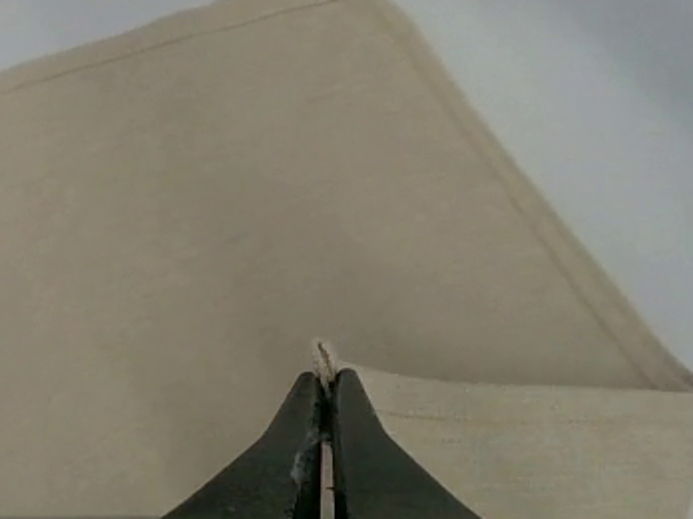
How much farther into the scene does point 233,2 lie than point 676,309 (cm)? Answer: 5.9 centimeters
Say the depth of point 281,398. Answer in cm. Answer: 28.1 centimeters
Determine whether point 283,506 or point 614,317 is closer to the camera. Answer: point 283,506
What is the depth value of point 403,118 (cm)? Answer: 35.8 centimeters
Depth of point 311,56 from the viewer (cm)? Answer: 37.1 centimeters
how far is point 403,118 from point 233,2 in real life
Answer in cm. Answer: 10.4 centimeters
